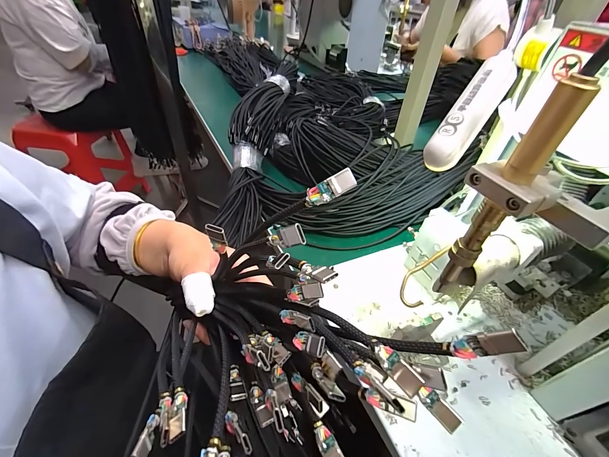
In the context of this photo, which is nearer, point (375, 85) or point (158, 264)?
point (158, 264)

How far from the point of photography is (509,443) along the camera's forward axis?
0.815 ft

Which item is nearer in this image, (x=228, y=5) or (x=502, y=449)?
(x=502, y=449)

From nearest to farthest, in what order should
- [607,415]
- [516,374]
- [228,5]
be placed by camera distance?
[607,415] < [516,374] < [228,5]

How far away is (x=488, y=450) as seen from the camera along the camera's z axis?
24.4 cm

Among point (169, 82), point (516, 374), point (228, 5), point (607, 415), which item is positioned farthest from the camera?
point (228, 5)

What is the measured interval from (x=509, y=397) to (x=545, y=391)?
33 mm

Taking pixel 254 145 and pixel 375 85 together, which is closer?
pixel 254 145

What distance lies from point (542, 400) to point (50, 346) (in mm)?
409

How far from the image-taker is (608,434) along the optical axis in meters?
0.229

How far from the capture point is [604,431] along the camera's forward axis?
0.761 feet

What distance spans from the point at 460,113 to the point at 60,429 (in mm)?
306

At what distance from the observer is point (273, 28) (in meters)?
2.199

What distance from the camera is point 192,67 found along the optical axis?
126.4 cm

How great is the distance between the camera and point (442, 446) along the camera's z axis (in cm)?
24.3

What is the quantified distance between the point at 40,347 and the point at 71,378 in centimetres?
3.2

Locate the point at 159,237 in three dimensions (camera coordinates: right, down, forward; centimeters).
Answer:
(-13.8, 0.9, 27.3)

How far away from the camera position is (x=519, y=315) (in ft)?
1.130

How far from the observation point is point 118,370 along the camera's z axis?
0.207m

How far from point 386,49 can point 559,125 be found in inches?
47.35

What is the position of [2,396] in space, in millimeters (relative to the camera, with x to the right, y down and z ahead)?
(-167, 93, 159)

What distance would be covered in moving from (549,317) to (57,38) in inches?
59.03

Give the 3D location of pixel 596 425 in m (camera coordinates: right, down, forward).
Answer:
(0.240, 0.162, 0.236)
